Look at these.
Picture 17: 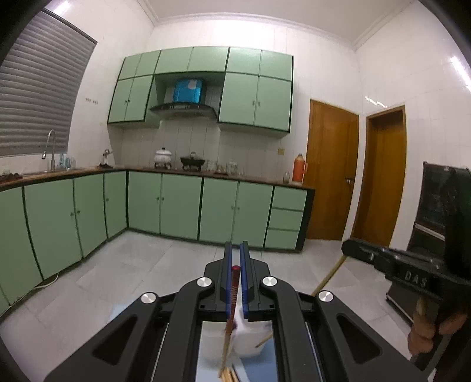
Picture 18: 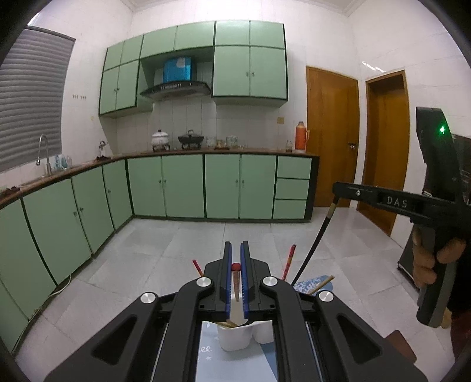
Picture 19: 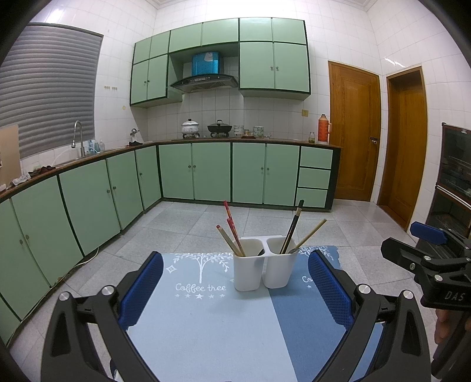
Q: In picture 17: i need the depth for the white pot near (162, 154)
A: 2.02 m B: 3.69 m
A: A
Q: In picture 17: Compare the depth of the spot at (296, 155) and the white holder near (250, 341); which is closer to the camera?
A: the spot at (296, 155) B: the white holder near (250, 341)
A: B
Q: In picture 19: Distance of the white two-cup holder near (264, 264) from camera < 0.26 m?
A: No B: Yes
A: A
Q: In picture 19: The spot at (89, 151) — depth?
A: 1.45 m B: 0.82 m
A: A
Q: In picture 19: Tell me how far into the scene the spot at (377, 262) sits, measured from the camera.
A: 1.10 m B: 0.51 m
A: A
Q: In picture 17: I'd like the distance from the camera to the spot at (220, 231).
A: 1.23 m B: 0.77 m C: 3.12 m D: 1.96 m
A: D
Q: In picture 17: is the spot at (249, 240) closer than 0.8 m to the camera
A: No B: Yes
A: A
